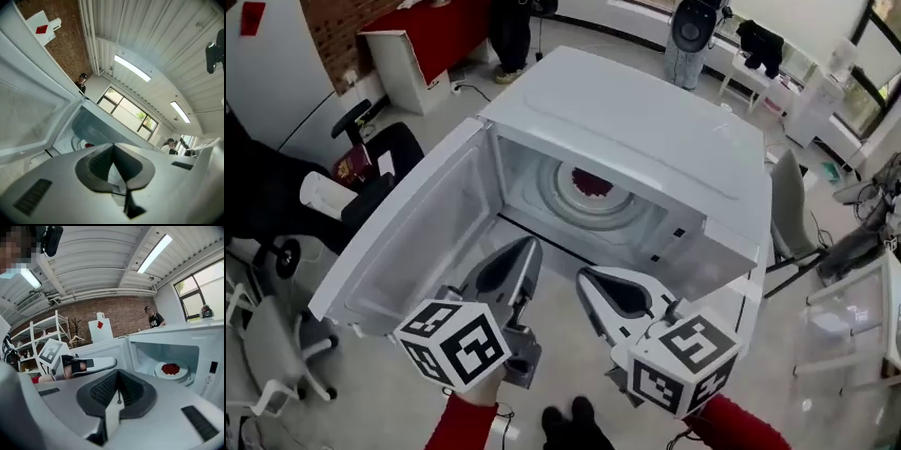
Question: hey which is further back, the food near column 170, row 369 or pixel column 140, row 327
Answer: pixel column 140, row 327

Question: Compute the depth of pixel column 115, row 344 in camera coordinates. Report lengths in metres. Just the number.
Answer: 0.29

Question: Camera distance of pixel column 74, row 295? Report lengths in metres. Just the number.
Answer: 1.55

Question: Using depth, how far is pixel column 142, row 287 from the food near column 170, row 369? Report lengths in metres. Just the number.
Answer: 3.12

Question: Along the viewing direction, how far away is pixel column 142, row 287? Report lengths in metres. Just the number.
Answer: 2.12

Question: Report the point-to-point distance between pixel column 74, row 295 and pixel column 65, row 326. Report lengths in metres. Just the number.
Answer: 0.99

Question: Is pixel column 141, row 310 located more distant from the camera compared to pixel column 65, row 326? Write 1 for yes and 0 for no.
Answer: 1

